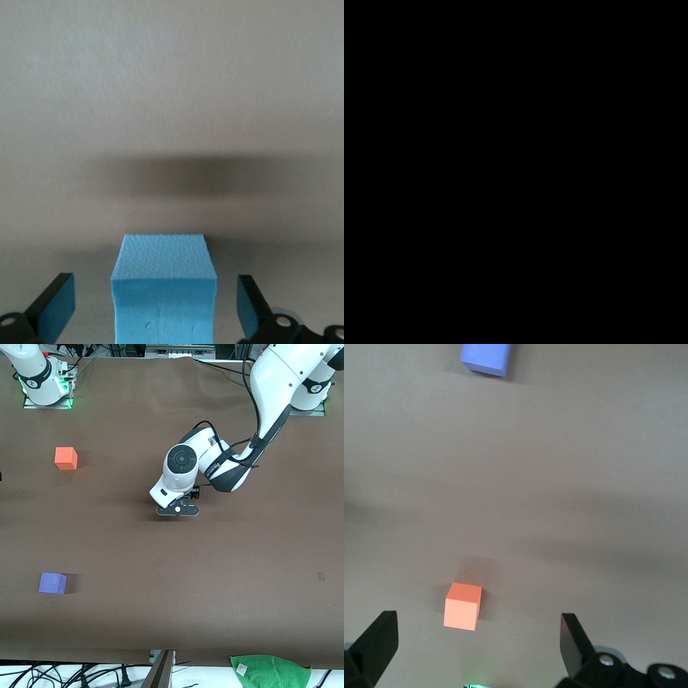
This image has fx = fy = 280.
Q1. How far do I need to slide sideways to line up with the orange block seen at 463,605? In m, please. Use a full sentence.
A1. To line the gripper up with the orange block seen at 463,605, it needs to move 0.054 meters left.

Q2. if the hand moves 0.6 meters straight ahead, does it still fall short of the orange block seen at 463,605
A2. No

